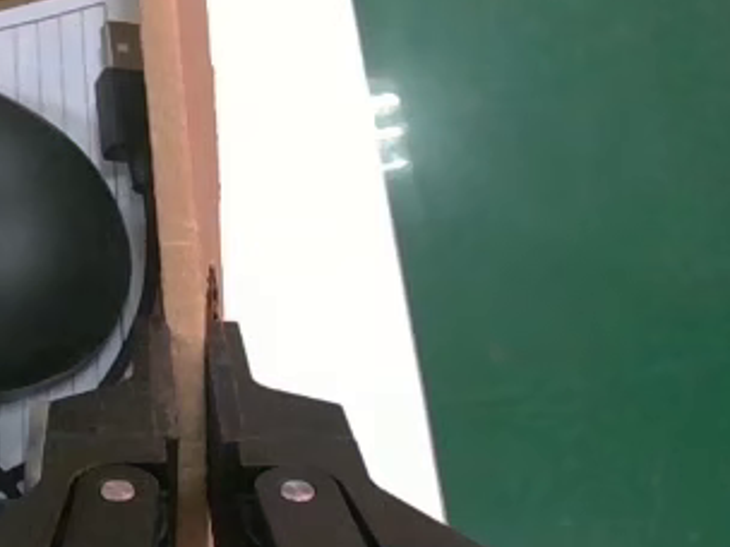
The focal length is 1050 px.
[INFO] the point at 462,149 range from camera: 40.0 in.
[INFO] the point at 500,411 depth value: 36.7 in.
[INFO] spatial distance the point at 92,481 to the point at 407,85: 37.4 in.
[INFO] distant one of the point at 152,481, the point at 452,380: The point at 452,380.
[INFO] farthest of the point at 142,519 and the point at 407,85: The point at 407,85.
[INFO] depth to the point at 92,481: 4.4 in.
